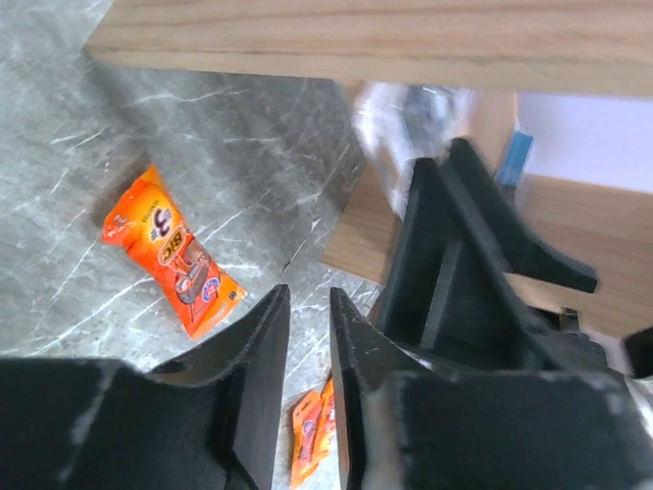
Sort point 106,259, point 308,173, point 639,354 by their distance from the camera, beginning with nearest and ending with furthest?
point 639,354
point 106,259
point 308,173

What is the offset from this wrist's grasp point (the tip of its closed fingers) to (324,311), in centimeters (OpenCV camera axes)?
(0.6, 8.5, 48.8)

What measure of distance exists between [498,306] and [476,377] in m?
0.142

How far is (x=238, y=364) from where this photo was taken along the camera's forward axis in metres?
0.076

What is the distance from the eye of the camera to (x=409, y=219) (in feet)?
0.555

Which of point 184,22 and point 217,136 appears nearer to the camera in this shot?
point 184,22

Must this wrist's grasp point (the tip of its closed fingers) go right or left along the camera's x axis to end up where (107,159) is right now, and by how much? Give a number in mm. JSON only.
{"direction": "left", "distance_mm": 157}

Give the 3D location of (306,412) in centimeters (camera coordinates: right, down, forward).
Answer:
(-3.0, 26.9, 64.7)

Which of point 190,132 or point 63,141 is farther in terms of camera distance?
point 190,132

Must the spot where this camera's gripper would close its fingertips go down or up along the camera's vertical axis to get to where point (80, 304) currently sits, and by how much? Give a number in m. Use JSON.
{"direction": "down", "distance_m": 0.027}

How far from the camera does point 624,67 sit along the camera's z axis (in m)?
0.107

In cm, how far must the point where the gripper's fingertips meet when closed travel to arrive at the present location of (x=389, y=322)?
4.8

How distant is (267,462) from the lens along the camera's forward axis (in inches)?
3.49

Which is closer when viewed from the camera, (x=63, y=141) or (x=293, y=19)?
(x=293, y=19)

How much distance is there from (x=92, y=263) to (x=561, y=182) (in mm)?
516

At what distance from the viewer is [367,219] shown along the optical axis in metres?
0.576

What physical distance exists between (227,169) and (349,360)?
0.347m

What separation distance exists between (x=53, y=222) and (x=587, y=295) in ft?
1.638

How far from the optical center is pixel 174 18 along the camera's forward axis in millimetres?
220

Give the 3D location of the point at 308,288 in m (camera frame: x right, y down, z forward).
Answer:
(-0.024, 0.059, 0.581)

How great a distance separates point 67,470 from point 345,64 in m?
0.154

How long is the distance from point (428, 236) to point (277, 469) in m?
0.611

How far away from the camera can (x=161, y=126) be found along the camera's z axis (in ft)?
1.070

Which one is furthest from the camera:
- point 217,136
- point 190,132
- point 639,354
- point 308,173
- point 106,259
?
point 308,173

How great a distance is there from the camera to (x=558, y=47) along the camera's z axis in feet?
0.379

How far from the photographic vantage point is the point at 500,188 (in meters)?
0.236

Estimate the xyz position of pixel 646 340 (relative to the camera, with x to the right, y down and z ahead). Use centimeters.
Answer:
(16.5, 4.8, 20.3)
